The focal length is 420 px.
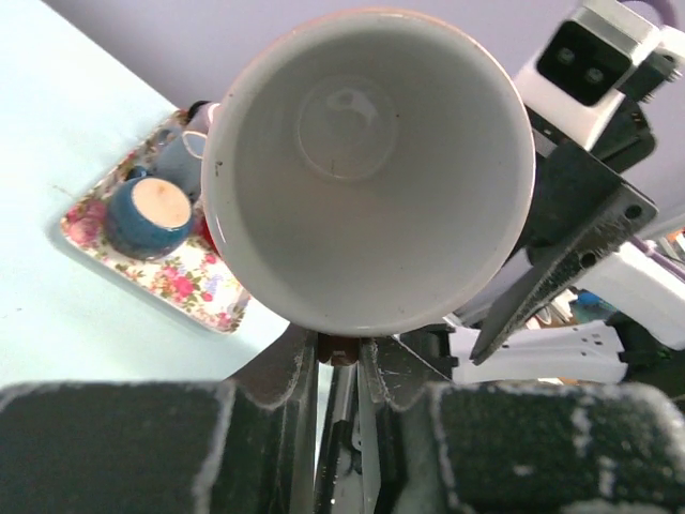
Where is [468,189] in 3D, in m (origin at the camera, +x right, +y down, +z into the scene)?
(0.033, -0.019, 0.114)

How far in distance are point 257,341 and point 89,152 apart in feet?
0.971

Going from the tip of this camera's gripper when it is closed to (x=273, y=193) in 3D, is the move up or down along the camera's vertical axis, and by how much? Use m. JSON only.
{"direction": "up", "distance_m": 0.037}

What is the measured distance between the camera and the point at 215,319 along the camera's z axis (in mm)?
490

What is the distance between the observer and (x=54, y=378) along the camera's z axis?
1.155 feet

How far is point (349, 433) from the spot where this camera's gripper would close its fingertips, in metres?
0.448

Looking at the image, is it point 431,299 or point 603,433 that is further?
point 431,299

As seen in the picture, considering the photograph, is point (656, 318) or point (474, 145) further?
point (656, 318)

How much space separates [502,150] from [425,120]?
3.6 centimetres

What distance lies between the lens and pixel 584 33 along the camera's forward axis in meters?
0.208

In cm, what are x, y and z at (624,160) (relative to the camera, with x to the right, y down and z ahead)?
(18.7, -6.7, 27.9)

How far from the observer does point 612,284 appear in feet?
1.256

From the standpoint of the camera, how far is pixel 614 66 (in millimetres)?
211

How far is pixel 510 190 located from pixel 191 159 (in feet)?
1.440

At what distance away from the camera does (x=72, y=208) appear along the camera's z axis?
0.420 meters

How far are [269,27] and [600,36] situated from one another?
50.2cm

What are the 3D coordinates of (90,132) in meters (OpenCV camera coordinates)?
(-0.305, -0.153, 0.494)

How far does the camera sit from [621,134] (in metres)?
0.265

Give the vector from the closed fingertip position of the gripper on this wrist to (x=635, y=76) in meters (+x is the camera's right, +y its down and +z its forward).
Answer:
(0.155, -0.115, 0.070)

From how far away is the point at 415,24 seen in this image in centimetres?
8.4

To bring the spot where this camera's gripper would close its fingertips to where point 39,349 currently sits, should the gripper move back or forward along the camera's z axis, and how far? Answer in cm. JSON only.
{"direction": "forward", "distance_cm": 20.5}

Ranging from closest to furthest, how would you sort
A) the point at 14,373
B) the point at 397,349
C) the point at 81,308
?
the point at 397,349 → the point at 14,373 → the point at 81,308

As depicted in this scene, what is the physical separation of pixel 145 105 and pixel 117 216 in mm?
240

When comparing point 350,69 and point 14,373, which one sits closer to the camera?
point 350,69

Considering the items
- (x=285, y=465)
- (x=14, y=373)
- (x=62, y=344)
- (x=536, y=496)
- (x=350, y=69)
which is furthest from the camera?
(x=62, y=344)

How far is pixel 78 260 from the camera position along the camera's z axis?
0.413m

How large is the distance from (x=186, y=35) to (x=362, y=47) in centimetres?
62.6
